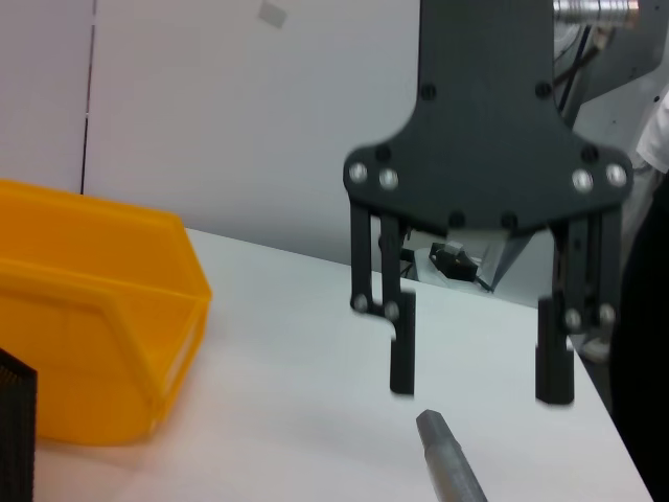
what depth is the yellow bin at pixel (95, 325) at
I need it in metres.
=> 0.359 m.
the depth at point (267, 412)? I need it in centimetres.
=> 47.8 cm.
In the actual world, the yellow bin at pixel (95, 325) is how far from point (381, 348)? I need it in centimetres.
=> 30.9 cm.
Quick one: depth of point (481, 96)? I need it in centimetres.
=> 21.2 cm.
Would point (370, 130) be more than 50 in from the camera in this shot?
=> No.
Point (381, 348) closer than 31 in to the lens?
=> Yes.
